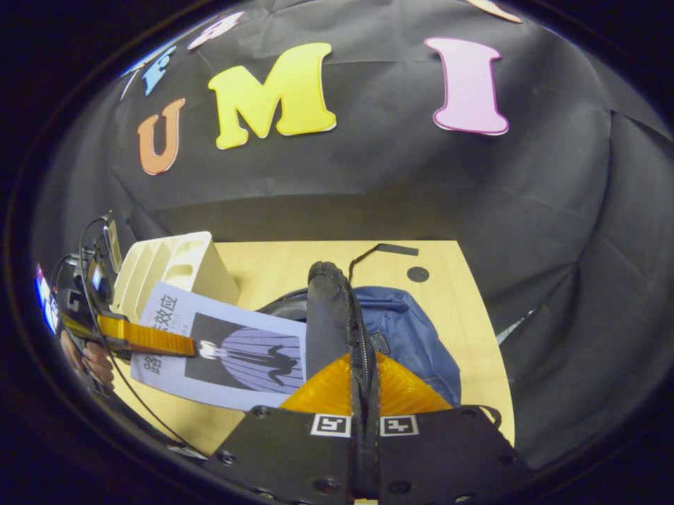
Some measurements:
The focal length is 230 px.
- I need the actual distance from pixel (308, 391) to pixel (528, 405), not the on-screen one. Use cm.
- 91.9 cm
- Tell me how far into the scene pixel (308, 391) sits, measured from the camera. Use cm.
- 9.0 cm
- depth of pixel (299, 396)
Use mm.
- 85 mm
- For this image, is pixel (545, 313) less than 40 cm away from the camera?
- Nope
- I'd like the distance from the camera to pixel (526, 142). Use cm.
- 34.3 cm
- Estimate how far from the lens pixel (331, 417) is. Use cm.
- 6.5 cm
